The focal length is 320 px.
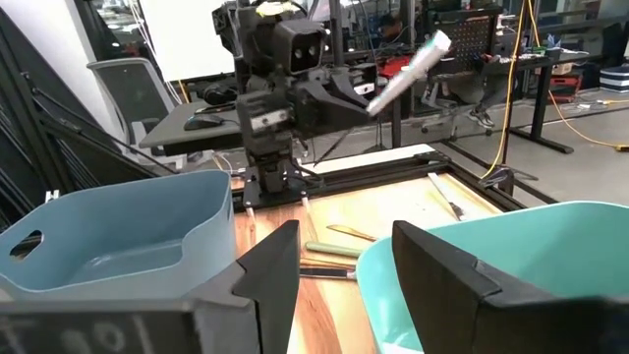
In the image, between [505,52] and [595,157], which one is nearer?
[505,52]

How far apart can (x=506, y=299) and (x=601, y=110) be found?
458.4 cm

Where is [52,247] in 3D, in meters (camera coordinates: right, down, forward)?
(-0.382, 0.101, 0.447)

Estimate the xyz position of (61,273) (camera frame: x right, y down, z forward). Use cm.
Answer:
(-37.1, 13.9, 44.9)

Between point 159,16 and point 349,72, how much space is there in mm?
3054

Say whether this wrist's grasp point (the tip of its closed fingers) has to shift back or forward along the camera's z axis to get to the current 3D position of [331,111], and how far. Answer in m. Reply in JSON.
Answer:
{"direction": "forward", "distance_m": 0.210}

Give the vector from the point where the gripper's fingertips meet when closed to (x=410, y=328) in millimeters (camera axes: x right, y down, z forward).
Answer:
(83, 141, 221)

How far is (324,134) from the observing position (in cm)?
33.8

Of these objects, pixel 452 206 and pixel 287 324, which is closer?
pixel 287 324

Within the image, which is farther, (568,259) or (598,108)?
(598,108)

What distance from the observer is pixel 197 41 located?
2886 millimetres

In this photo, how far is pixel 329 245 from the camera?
48.1 centimetres

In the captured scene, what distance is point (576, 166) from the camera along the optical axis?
2429mm

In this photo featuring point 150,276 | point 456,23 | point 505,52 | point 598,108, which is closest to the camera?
point 150,276

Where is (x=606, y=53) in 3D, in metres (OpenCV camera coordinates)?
(3.526, -1.514, 3.882)

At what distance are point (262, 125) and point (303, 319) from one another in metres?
0.227

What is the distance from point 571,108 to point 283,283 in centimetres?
452.3

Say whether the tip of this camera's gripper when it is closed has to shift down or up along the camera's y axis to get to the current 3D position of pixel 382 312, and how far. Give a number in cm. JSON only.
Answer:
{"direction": "down", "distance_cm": 11.4}

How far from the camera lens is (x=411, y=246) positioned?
87 millimetres

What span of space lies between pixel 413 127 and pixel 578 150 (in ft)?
4.706

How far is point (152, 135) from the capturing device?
102.0cm

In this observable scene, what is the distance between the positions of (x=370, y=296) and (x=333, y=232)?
242 millimetres

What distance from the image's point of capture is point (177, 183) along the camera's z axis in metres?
0.506

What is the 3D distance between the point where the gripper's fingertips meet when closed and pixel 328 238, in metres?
0.410

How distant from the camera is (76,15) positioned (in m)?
2.692

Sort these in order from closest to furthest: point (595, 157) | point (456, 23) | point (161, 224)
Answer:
point (161, 224) < point (456, 23) < point (595, 157)

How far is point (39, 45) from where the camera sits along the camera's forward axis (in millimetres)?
2416
